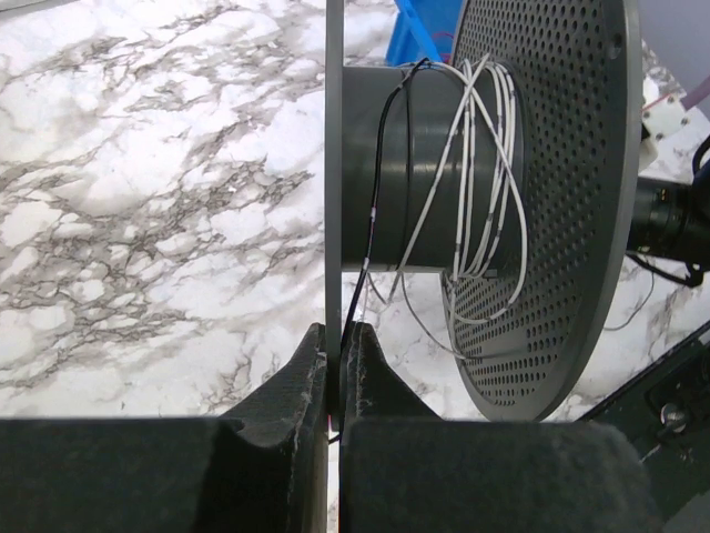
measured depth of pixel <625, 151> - 0.11 meters
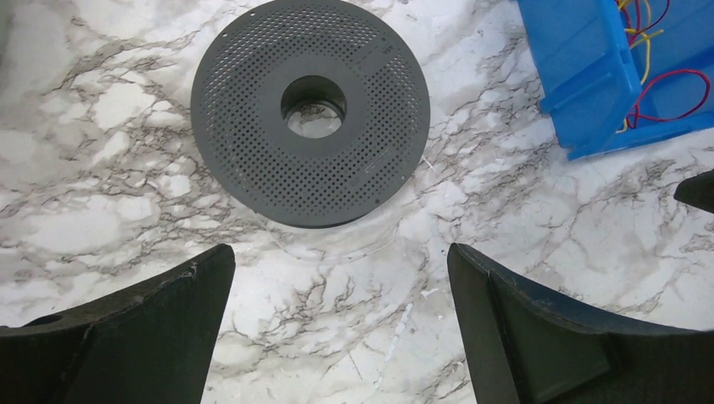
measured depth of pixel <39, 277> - 0.33 meters
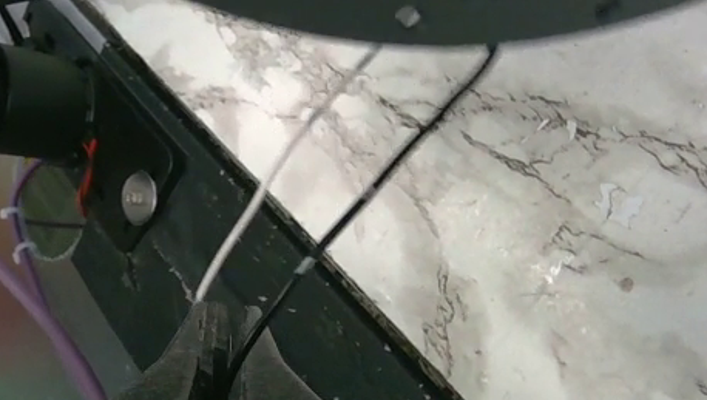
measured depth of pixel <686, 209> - 0.22 meters
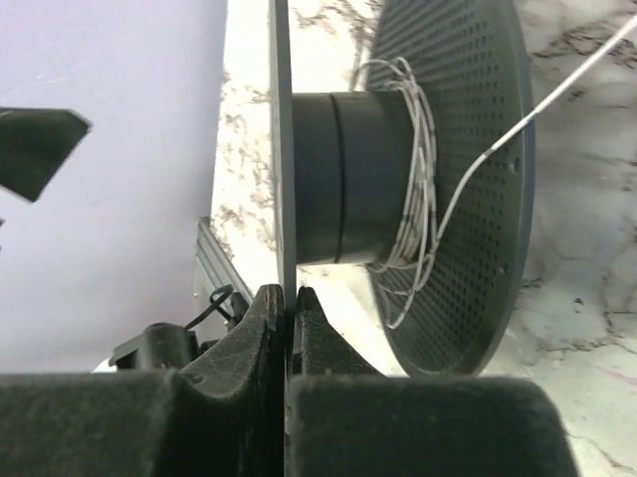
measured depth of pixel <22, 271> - 0.61 meters
